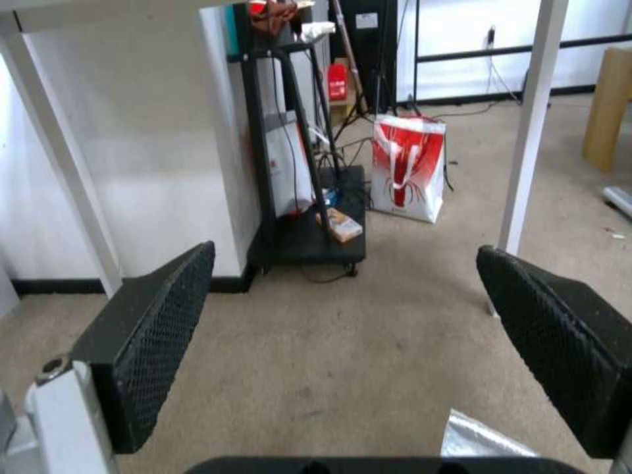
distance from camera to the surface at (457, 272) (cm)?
That's 105.6 centimetres.
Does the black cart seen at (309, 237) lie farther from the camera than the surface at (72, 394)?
yes
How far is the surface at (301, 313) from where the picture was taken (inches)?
The depth is 38.8 inches.
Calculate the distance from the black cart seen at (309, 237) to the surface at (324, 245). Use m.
About 0.076 metres, straight-line.
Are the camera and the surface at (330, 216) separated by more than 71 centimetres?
yes
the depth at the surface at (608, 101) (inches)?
I'd estimate 57.8 inches.
